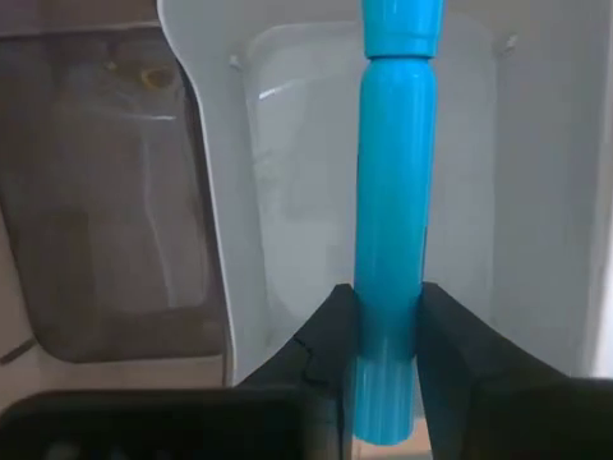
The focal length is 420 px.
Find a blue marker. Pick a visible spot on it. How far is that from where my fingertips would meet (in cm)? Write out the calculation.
Where the fingertips would meet: pixel (383, 303), depth ≈ 10.9 cm
Blue marker: pixel (401, 21), depth ≈ 8.5 cm
Ahead = object depth − fingertip depth = 8.5 − 10.9 = -2.4 cm
Right of the fingertips ≈ 0.1 cm
Down from the fingertips ≈ -6.2 cm
Straight-line distance = √(ahead² + right² + down²) = √((-2.4)² + 0.1² + (-6.2)²) = 6.6 cm
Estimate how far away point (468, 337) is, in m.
0.075
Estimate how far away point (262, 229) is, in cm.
21.8
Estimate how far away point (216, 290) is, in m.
0.226
